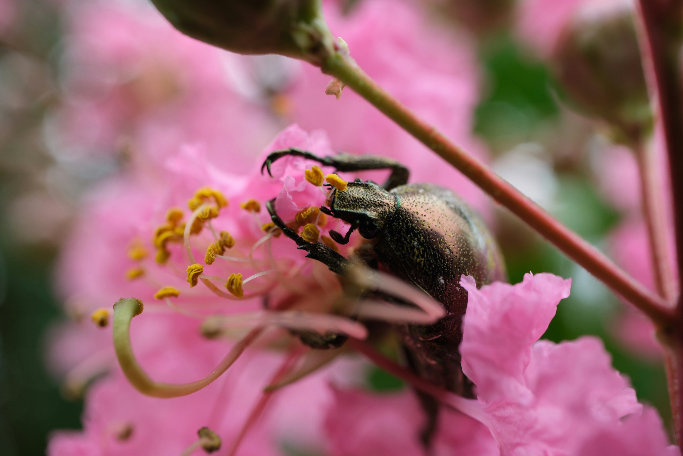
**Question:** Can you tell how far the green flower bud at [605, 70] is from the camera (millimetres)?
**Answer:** 77 mm

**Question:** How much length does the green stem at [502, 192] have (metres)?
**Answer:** 0.028 m

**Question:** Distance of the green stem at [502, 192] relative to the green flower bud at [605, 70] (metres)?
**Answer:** 0.026 m

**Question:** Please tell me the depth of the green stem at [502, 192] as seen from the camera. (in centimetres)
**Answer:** 5.7 cm

